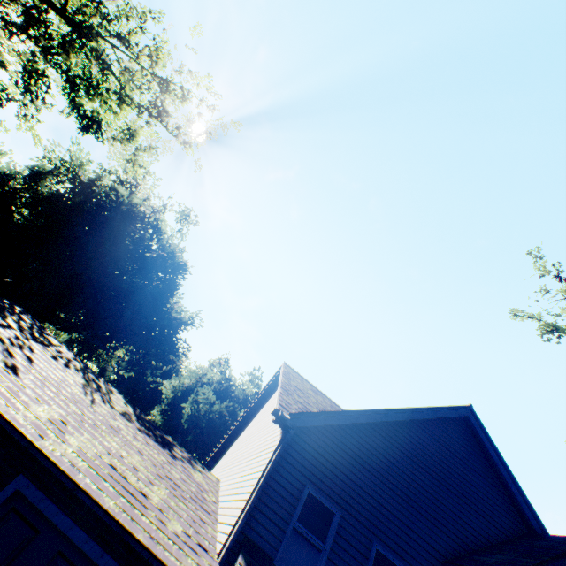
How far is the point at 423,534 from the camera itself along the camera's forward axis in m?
7.26

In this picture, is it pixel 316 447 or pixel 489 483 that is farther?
pixel 489 483

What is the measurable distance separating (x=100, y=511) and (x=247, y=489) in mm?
3384

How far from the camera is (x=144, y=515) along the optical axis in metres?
5.06

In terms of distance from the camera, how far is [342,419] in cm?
781

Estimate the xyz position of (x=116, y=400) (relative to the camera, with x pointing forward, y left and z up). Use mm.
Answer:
(9844, 5799, -4076)

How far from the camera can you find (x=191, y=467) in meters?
9.41

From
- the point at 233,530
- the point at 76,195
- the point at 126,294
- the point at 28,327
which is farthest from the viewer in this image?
the point at 126,294

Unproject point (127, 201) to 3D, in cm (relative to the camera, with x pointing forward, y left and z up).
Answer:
(3281, 1800, 948)

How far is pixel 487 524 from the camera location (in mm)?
8055

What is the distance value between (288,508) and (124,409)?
20.8 ft

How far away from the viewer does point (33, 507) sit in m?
5.10

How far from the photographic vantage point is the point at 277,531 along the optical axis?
6.18 metres

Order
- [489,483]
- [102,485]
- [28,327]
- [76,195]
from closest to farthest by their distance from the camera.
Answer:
[102,485], [489,483], [28,327], [76,195]

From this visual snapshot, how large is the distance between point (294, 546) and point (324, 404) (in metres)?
8.39

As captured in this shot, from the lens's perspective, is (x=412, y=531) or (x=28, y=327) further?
(x=28, y=327)

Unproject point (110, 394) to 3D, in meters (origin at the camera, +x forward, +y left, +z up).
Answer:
(9.85, 6.02, -3.89)

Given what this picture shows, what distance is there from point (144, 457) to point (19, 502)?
2.56 m

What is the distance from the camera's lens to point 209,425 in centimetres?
3438

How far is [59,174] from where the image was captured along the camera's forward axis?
86.1 feet

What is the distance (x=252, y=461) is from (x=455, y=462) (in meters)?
6.33

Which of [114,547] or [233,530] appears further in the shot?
[233,530]

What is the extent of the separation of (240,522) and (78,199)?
29.7 m
